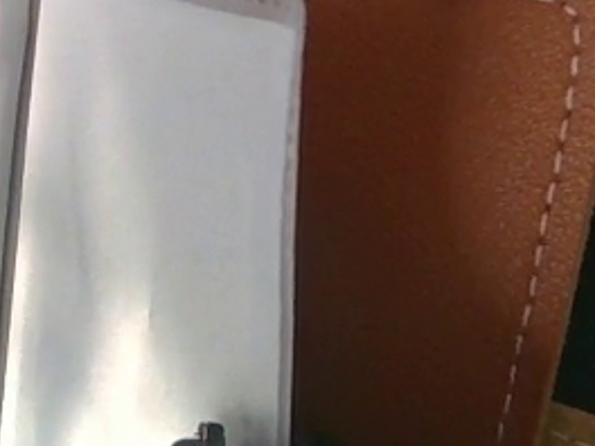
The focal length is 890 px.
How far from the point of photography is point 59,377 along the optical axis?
4.33 inches

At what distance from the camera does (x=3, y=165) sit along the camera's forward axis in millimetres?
112

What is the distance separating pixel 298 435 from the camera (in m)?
0.091

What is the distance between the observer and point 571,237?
8.2 centimetres

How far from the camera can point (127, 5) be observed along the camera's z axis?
0.318 ft

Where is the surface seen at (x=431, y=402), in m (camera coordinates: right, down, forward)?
(0.013, 0.017, 0.088)

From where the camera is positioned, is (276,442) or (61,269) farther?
(61,269)

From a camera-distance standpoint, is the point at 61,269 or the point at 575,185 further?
the point at 61,269

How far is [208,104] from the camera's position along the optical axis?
3.59 inches

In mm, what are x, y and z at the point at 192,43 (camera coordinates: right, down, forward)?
(-11, -19, 92)

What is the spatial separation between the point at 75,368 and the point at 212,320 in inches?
0.97

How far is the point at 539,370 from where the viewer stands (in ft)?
0.275

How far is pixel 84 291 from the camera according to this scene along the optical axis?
106 millimetres

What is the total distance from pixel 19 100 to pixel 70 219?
18 mm

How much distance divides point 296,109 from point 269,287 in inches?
0.71

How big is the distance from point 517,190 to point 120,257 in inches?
1.78

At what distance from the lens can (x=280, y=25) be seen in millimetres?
85

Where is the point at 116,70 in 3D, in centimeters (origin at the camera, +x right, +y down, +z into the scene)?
(-2.1, -1.7, 9.9)
